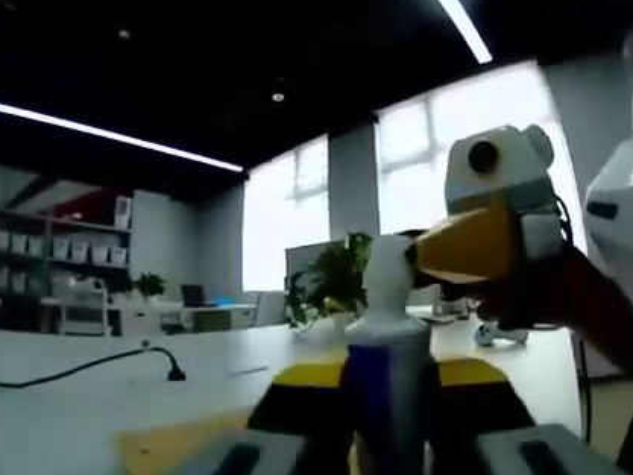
Operator: From the surface at (448, 81), how far is the surface at (148, 210) in meters?
Robot: 4.95 m
Operator: So which is further, the surface at (148, 210) or the surface at (362, 210)?
Robot: the surface at (148, 210)
Operator: Which one is less deep in the scene, the surface at (448, 81) or the surface at (134, 229)?
Robot: the surface at (448, 81)
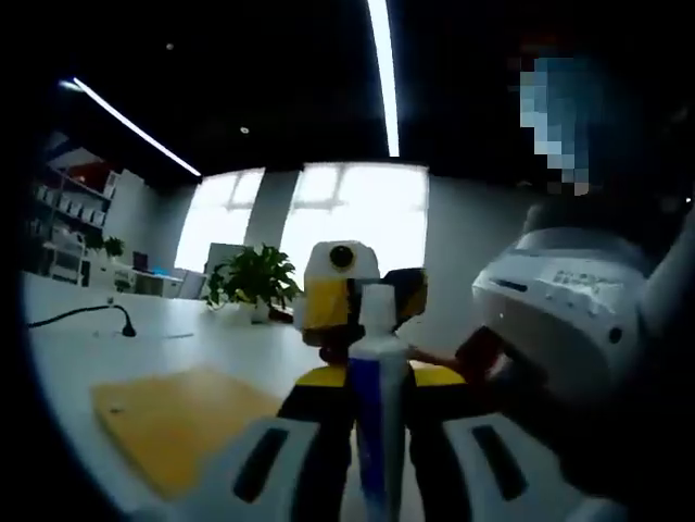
Operator: From the surface at (357, 98), how far is the surface at (209, 215) in meters?
Robot: 3.19 m
Operator: Which one is less deep in the scene, the surface at (209, 215) or the surface at (446, 176)?
Robot: the surface at (446, 176)
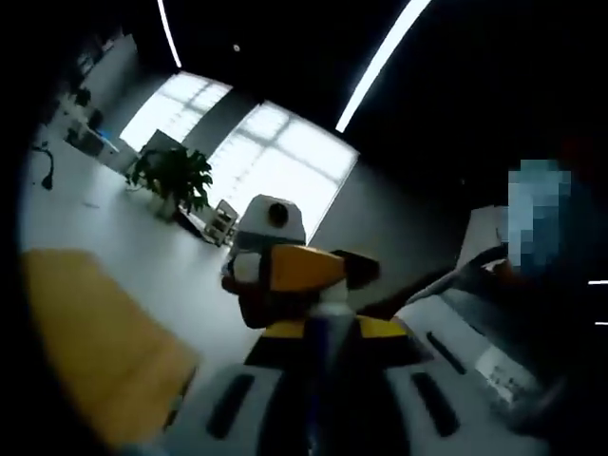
Operator: From the surface at (495, 215), how far is the surface at (350, 231) in meters?
Robot: 2.50 m
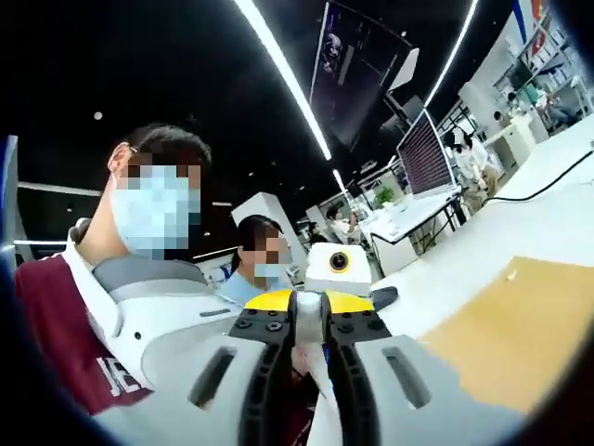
Operator: From the surface at (349, 85), how far is the surface at (241, 87) in meters?
Robot: 2.06 m
